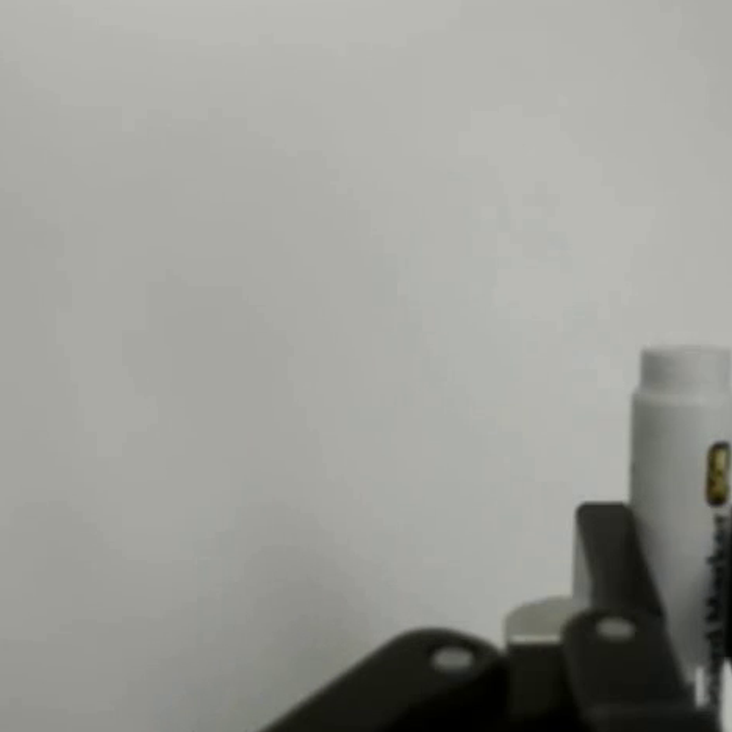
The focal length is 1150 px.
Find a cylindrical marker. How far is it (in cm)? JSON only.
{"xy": [684, 399], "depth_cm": 15.8}
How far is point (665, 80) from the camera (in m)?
0.357
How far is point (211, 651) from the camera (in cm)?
32.7
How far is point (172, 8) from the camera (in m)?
0.332
